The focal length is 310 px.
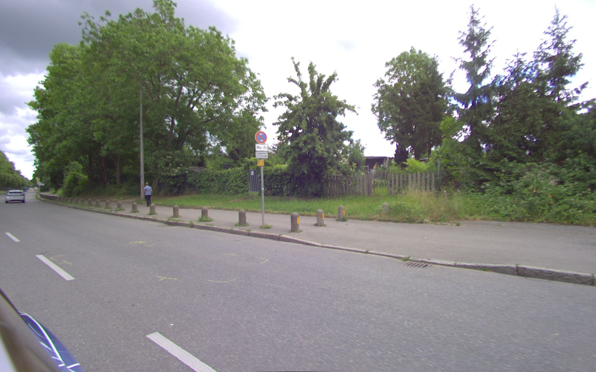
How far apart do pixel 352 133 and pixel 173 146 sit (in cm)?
1856

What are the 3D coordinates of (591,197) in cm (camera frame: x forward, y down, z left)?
(1111, 42, -1071)

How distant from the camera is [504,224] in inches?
399

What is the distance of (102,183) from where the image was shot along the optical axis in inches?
1538

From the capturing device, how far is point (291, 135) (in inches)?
791

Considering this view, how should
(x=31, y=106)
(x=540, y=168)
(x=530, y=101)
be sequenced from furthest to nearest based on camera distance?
1. (x=31, y=106)
2. (x=530, y=101)
3. (x=540, y=168)

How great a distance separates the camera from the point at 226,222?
1267 centimetres

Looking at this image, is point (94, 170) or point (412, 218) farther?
point (94, 170)

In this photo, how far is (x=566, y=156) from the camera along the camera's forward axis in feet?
40.2

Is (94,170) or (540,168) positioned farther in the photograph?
(94,170)

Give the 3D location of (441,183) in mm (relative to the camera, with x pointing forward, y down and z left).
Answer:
(15749, -82, -7557)

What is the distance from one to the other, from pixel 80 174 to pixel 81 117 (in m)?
25.7

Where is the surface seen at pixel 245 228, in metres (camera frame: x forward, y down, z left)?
(10.51, 1.46, 1.63)

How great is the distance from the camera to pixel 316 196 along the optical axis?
20.1 meters

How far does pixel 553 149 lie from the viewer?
42.2 ft

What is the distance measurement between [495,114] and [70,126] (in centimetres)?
3602

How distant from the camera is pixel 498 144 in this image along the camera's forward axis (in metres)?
13.8

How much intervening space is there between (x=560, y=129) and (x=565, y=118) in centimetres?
55

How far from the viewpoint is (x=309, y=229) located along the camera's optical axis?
10331 mm

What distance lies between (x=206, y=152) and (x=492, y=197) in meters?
26.6

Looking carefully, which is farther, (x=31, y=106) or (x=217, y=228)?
(x=31, y=106)

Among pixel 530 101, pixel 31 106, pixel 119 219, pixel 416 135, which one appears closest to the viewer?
pixel 530 101

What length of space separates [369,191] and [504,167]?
6788 millimetres
